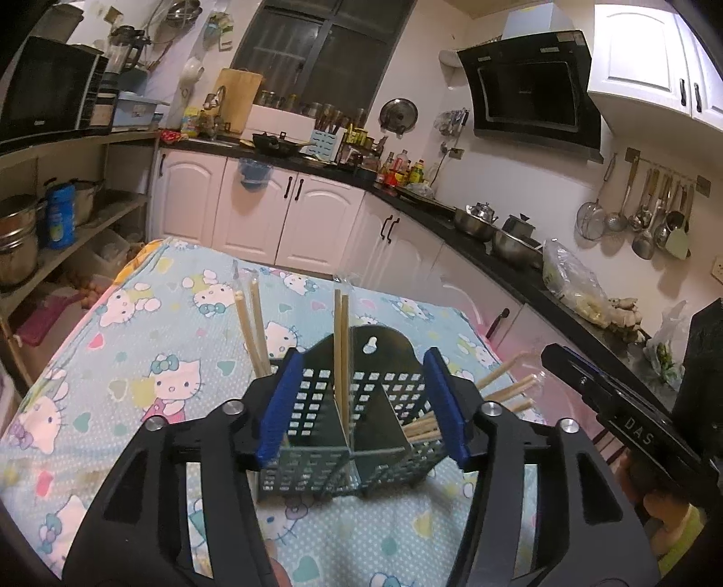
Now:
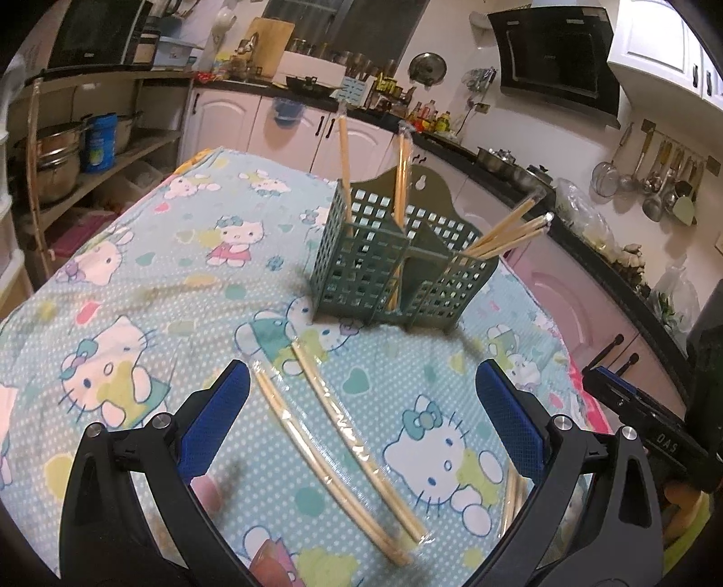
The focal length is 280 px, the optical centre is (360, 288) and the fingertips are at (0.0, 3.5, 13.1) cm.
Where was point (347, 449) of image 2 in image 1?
out of view
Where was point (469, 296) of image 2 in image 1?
[437, 460]
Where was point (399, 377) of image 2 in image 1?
[353, 557]
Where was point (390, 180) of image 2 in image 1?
[328, 350]
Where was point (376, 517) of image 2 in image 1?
out of view
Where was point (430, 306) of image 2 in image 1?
[389, 476]
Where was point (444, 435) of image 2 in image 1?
out of view
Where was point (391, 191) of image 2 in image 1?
[330, 364]
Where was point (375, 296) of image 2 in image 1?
[320, 483]
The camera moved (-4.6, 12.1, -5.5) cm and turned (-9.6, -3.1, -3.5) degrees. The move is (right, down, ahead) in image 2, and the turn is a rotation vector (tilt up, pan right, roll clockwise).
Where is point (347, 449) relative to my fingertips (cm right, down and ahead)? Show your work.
In image 1: out of view, so can't triangulate
Depth: about 17.6 cm
Right of the camera: about -0.9 cm
Down from the camera: about 11.6 cm
From the fingertips = (right, down, depth) - fingertips = (-0.9, 11.6, 17.6) - (0.0, 3.5, 13.1) = (-0.9, 8.1, 4.5) cm
Between the fingers? no
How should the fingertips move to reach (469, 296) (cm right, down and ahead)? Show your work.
In image 1: (437, 460)
Lens distortion: too large to triangulate
Depth: about 29.9 cm
Right of the camera: about 12.3 cm
Down from the camera: about 1.0 cm
From the fingertips = (right, down, depth) - fingertips = (12.3, 1.0, 29.9) - (0.0, 3.5, 13.1) = (12.3, -2.5, 16.8) cm
Between the fingers? no
